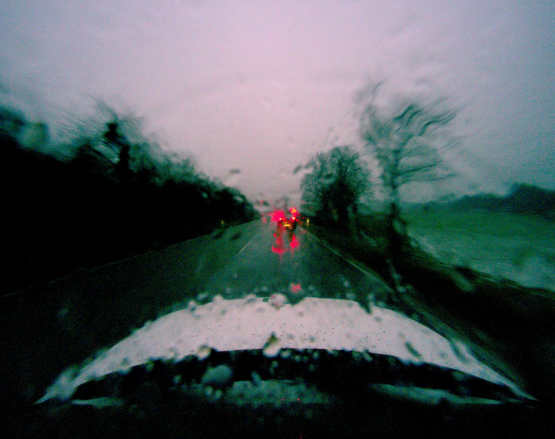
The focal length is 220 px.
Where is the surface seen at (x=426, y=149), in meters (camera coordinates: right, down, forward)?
(6.93, -3.20, 10.32)

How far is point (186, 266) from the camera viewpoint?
6676mm

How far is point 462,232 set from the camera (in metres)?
40.7

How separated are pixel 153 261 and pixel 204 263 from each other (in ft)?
5.67

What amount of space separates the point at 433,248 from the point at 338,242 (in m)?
19.6

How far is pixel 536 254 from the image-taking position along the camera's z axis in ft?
66.3

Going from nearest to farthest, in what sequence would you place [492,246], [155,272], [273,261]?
1. [155,272]
2. [273,261]
3. [492,246]

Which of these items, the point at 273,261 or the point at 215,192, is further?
the point at 215,192

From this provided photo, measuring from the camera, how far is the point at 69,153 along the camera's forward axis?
11.6 meters

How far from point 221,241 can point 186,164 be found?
14926mm

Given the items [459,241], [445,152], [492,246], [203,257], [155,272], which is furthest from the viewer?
[459,241]

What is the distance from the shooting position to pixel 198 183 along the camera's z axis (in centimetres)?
3000

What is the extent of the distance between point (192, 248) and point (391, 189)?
10008mm

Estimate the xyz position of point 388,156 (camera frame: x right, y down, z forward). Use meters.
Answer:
(5.57, -3.11, 11.21)

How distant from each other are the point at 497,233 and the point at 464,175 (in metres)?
40.0

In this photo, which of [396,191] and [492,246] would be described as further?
[492,246]

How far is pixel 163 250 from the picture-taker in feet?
32.3

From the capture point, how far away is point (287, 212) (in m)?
19.4

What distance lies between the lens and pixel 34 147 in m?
9.14

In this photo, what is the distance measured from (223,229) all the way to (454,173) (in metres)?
18.2

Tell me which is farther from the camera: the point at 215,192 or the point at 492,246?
the point at 215,192

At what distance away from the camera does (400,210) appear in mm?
11237

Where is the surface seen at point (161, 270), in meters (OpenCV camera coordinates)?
(-3.27, 1.40, 6.36)
